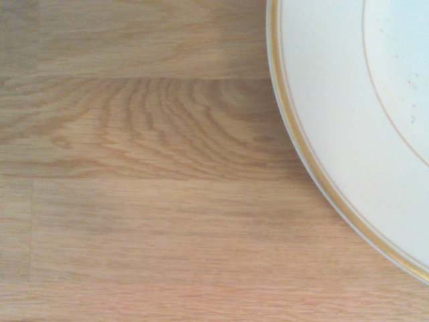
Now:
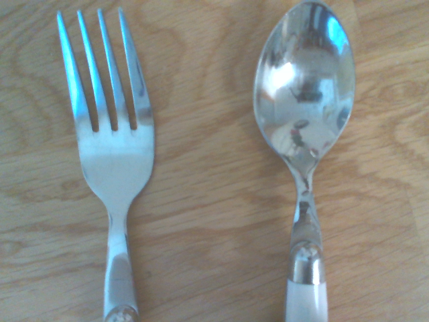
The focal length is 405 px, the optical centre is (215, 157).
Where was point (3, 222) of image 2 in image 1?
out of view
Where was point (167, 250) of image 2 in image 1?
out of view
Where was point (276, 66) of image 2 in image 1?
out of view
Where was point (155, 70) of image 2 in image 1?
out of view
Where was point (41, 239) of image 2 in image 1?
out of view
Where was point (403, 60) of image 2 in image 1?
out of view
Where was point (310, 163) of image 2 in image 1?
out of view
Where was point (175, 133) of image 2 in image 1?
out of view
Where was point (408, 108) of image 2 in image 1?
out of view
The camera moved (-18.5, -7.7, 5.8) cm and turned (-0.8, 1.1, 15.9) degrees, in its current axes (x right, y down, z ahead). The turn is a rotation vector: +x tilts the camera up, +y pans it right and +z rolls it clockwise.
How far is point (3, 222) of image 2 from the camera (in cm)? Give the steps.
Same point in image 1: out of view, so can't triangulate
Depth ≈ 14.8 cm
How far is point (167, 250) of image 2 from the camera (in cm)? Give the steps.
Same point in image 1: out of view, so can't triangulate
Depth ≈ 14.8 cm
